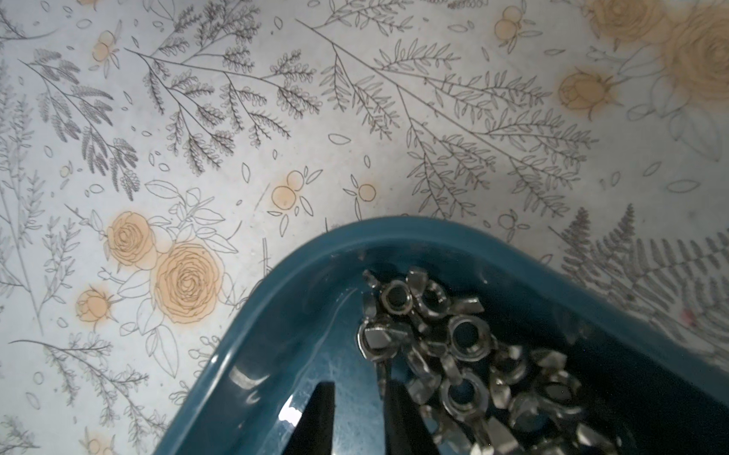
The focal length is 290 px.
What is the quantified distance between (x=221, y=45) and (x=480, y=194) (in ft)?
0.507

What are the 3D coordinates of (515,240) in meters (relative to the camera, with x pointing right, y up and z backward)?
(0.068, -0.005, -0.132)

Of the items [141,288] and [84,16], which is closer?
[141,288]

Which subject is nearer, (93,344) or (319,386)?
(319,386)

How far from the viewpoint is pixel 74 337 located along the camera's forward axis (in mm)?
150

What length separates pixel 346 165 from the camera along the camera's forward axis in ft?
0.471

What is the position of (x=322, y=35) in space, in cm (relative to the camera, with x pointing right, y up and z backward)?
(-2.2, 9.3, -15.1)

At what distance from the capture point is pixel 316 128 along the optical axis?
0.481ft

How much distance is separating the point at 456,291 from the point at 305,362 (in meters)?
0.074

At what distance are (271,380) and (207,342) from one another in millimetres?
48

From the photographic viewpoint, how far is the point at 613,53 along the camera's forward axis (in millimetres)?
134

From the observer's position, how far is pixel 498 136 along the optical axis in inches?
5.38

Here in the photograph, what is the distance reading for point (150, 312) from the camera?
0.147 m

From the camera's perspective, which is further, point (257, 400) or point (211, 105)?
point (211, 105)

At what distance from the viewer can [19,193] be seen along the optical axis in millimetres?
162

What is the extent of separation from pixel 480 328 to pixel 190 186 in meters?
0.155

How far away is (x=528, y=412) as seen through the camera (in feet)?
0.367

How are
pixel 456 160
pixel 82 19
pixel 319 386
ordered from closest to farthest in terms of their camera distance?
pixel 319 386 < pixel 456 160 < pixel 82 19

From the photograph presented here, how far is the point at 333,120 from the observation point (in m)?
0.146

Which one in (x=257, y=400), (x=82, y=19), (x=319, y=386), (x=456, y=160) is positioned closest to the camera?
(x=319, y=386)

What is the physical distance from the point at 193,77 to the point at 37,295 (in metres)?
0.142

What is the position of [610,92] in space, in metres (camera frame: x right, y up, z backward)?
(0.110, 0.056, -0.133)

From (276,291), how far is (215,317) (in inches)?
3.61
